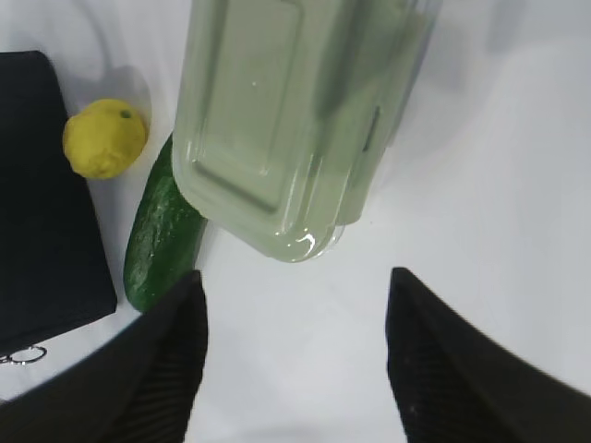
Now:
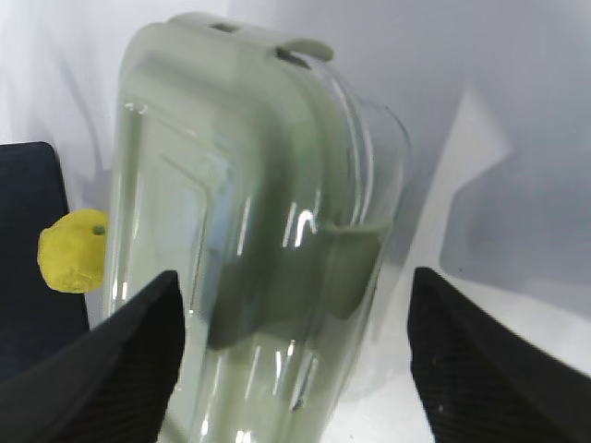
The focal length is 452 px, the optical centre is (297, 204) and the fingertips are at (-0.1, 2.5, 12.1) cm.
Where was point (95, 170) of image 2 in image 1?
[103, 70]
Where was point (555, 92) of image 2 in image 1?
out of view
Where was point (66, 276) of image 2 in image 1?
[98, 156]
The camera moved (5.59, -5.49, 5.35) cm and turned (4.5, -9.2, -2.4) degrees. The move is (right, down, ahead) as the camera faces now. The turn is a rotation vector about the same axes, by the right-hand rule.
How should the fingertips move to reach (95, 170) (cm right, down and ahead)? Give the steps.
Same point in image 1: (103, 70)
Lens distortion: small
Without the rotation = (103, 70) rotated by (-4.5, 9.2, 2.4) degrees = (191, 108)
Disparity in x = 191 − 95 = 96 px
Pixels from centre = 191 − 297 = -106 px
Depth = (focal length × move right − pixels from centre × move ahead) / disparity = (452 × 5.59 − (-106) × 5.35) / 96 = (2526.68 − (-567.1)) / 96 = 3093.78 / 96 = 32.2 cm
Right of the camera = (x − centre x) × depth / focal length = (95 − 297) × 32.2 / 452 = -14.4 cm
Down from the camera = (y − centre y) × depth / focal length = (170 − 204) × 32.2 / 452 = -2.4 cm
Offset = (right, down, depth) − fingertips = (-14.4, -2.4, 32.2) − (-0.1, 2.5, 12.1) = (-14.3, -4.9, 20.1) cm
Between the fingers? no
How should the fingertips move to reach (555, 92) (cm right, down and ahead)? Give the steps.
Same point in image 1: out of view, so can't triangulate
Depth by eye ≈ 11.0 cm
Right of the camera = (x − centre x) × depth / focal length = (555 − 297) × 11.0 / 452 = 6.3 cm
Down from the camera = (y − centre y) × depth / focal length = (92 − 204) × 11.0 / 452 = -2.7 cm
Offset = (right, down, depth) − fingertips = (6.3, -2.7, 11.0) − (-0.1, 2.5, 12.1) = (6.4, -5.2, -1.1) cm
Between the fingers? no
